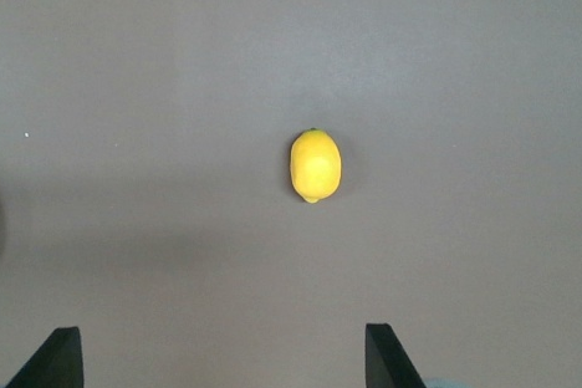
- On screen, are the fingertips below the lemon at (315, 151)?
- Yes.
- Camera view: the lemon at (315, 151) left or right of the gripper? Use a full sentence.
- Relative to my fingers, the lemon at (315, 151) is on my right.
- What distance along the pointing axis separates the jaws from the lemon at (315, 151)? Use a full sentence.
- Along the gripper's pointing direction, the lemon at (315, 151) lies ahead of the fingertips by 420 millimeters.
